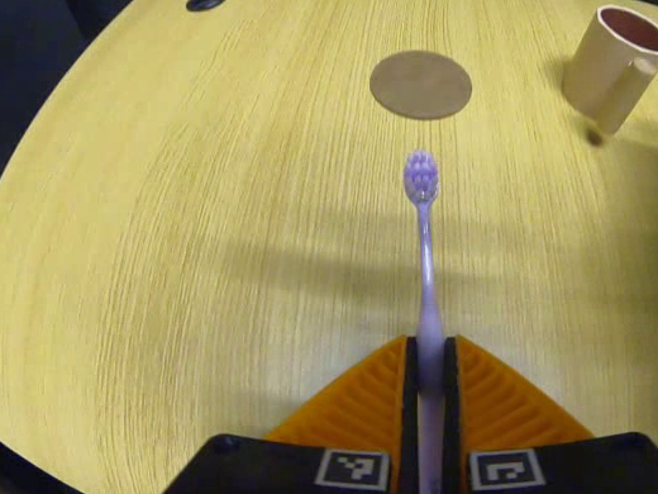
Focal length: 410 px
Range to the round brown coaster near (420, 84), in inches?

It's 12.4 in away.

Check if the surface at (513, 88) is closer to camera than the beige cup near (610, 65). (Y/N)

N

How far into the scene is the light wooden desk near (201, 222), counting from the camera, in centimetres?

About 28.5 cm.

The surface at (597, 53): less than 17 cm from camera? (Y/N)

N

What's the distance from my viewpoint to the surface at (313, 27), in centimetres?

It's about 36.5 cm away.

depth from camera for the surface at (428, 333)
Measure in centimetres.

Roughly 14.9 cm from the viewpoint.

